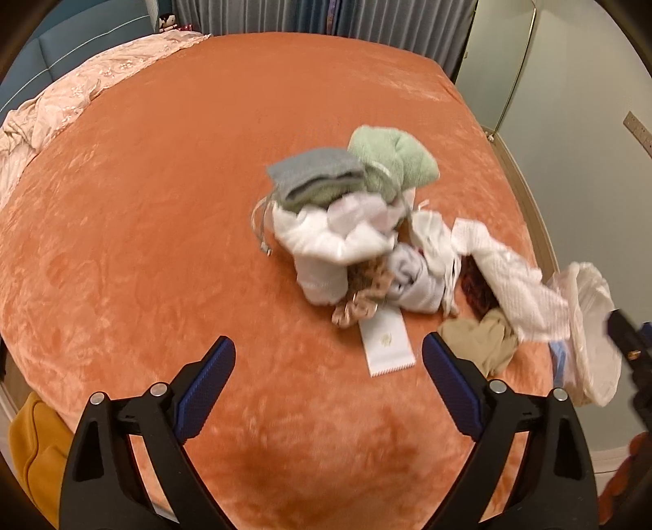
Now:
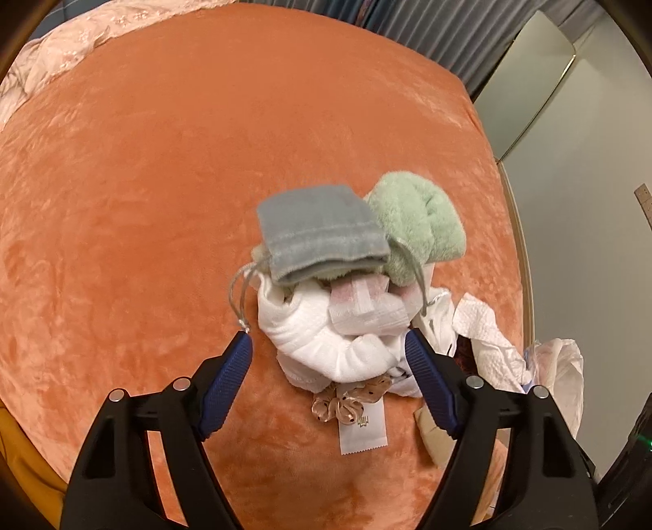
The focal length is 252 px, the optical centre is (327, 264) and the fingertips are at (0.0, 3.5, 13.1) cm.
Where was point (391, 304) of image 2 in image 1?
[373, 201]
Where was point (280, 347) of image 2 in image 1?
[293, 250]
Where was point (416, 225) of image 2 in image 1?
[383, 150]
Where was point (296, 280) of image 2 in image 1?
[298, 199]
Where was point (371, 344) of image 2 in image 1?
[361, 227]
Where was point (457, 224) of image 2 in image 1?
[424, 152]
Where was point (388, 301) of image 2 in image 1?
[370, 200]
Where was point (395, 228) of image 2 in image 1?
[368, 156]
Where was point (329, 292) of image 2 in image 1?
[326, 209]
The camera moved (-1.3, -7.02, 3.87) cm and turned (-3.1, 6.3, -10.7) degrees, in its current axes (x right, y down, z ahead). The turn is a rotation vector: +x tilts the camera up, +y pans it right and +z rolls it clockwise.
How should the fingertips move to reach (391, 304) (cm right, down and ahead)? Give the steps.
In image 1: (373, 201)
Lens distortion: small
With the camera's turn undone = (373, 201) rotated by (3.1, -6.3, 10.7) degrees = (357, 195)
Shift in y = 195 − 304 = -109 px
Pixels from centre = 195 − 264 = -69 px
Depth = (focal length × move down − pixels from centre × move ahead) / shift = (252 × (-7.02) − (-69) × 3.87) / (-109) = (-1769.04 − (-267.03)) / (-109) = -1502.01 / (-109) = 13.8 cm
Right of the camera ≈ 3.7 cm
Down from the camera ≈ 2.2 cm
Offset = (right, down, depth) − fingertips = (3.7, 2.2, 13.8) − (0.0, 3.5, 13.1) = (3.7, -1.3, 0.7) cm
Would the fingertips close on that exact spot? maybe
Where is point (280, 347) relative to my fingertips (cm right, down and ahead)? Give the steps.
In image 1: (293, 250)
Lens distortion: small
With the camera's turn undone = (293, 250) rotated by (3.1, -6.3, 10.7) degrees = (269, 227)
Shift in y = 227 − 347 = -120 px
Pixels from centre = 227 − 264 = -37 px
Depth = (focal length × move down − pixels from centre × move ahead) / shift = (252 × (-7.02) − (-37) × 3.87) / (-120) = (-1769.04 − (-143.19)) / (-120) = -1625.85 / (-120) = 13.5 cm
Right of the camera ≈ -2.7 cm
Down from the camera ≈ 4.7 cm
Offset = (right, down, depth) − fingertips = (-2.7, 4.7, 13.5) − (0.0, 3.5, 13.1) = (-2.7, 1.2, 0.4) cm
Would the fingertips close on that exact spot? maybe
